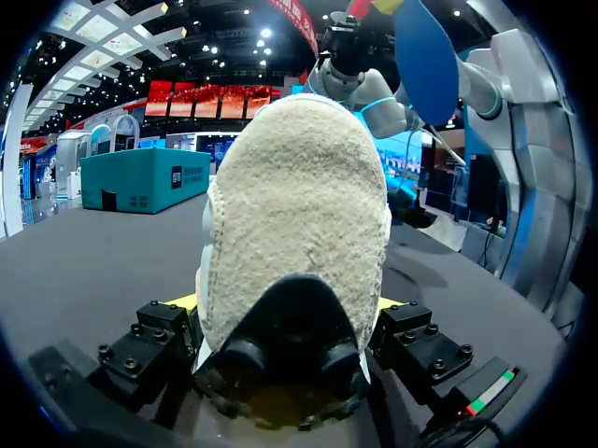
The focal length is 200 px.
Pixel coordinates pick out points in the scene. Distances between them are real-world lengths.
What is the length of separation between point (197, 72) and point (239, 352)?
6.60 meters

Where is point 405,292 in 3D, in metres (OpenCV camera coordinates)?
(0.112, 0.069, 0.167)

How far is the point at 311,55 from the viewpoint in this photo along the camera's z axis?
394.0 centimetres

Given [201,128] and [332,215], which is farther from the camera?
[201,128]

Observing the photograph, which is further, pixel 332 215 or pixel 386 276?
pixel 386 276

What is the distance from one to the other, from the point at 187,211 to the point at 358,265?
413 mm

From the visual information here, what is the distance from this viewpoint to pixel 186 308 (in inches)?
2.90

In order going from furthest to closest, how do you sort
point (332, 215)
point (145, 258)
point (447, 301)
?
point (145, 258) → point (447, 301) → point (332, 215)

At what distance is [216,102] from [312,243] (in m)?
6.16

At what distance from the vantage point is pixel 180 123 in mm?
4539

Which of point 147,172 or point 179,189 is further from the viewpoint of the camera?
point 179,189

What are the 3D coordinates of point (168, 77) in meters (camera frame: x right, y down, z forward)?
(-3.743, -4.387, 3.821)

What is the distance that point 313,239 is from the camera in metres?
0.05

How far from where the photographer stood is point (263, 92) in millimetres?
4781

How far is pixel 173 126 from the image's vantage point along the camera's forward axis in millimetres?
4496

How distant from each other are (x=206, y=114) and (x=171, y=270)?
5996 mm

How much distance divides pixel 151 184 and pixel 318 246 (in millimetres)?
408

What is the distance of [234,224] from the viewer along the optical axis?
5.4 centimetres

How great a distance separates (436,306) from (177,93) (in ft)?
21.88

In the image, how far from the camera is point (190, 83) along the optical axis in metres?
4.15

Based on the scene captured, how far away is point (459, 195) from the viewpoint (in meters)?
1.63

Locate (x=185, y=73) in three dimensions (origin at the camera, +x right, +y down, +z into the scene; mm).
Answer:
(-3181, -4450, 3916)

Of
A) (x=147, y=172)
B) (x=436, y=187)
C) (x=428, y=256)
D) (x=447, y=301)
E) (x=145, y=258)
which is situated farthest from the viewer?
(x=436, y=187)
